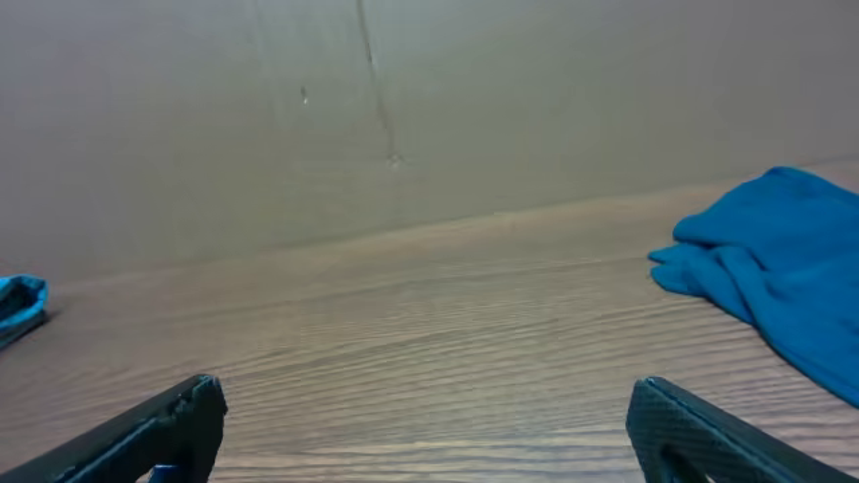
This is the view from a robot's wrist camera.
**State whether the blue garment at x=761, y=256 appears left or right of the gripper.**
Right.

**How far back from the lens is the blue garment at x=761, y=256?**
~0.381 m.

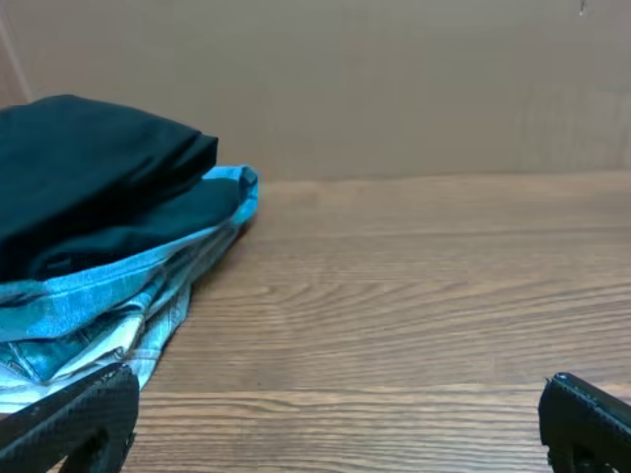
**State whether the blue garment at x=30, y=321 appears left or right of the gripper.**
Left.

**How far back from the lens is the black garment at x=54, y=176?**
~0.281 m.

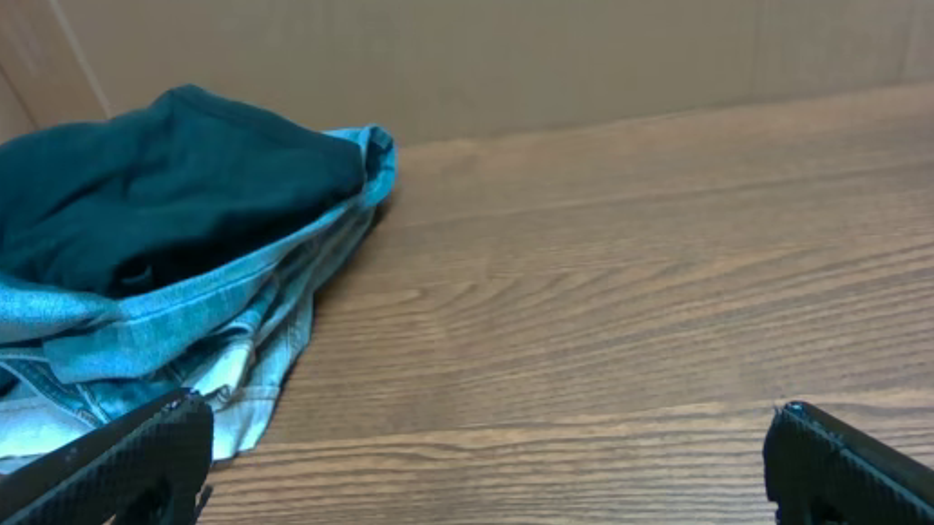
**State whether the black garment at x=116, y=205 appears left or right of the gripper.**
Left.

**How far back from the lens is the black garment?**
~0.311 m.

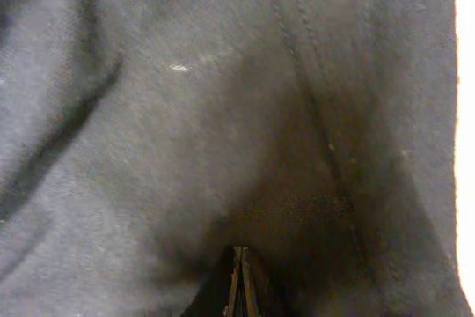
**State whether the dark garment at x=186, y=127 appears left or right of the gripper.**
Left.

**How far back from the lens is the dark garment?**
~0.093 m.

